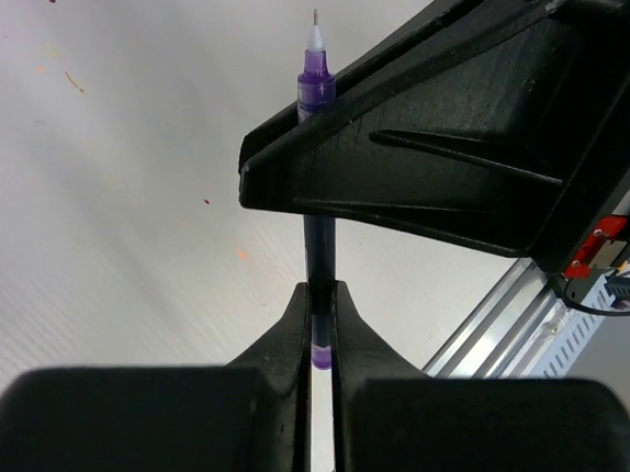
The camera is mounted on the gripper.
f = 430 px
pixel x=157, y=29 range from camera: 26.3cm
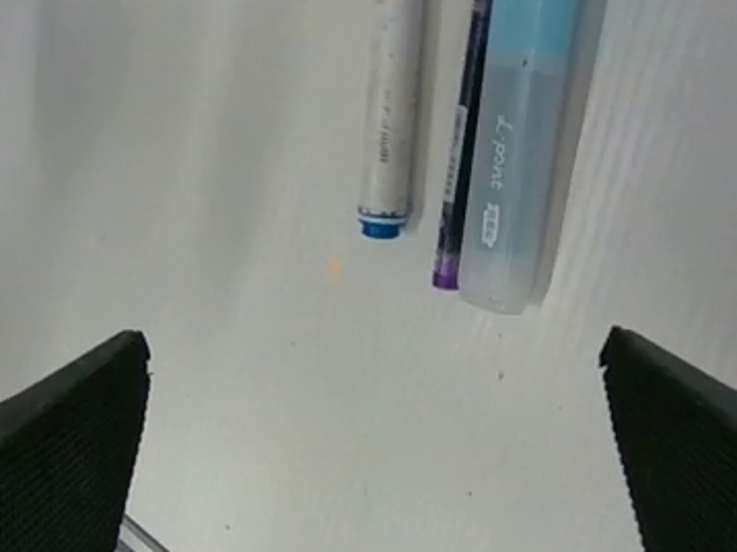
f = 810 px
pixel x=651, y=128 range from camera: 21.9cm
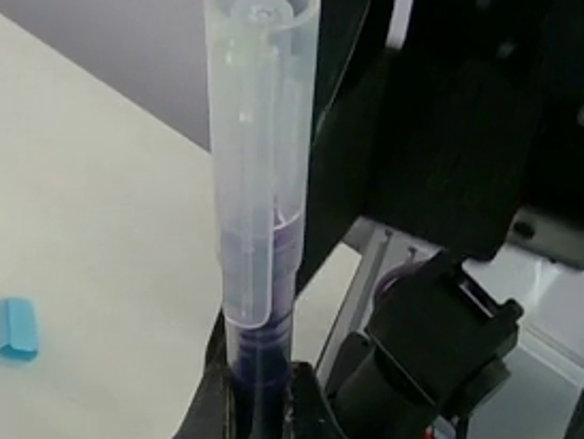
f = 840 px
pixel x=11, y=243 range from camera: 55.8cm
